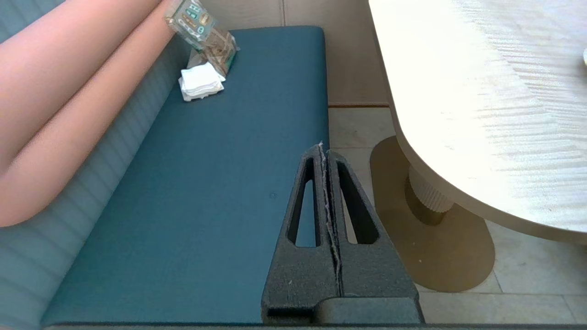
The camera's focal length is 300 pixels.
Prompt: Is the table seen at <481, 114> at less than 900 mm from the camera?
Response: Yes

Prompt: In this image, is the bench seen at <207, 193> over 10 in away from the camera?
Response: Yes

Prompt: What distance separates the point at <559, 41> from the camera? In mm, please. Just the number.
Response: 495

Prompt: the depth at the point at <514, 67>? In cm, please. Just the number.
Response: 45.0

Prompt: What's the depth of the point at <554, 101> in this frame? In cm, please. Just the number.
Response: 39.0

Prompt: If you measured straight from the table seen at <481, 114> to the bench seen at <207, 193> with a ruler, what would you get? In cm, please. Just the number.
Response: 60.4

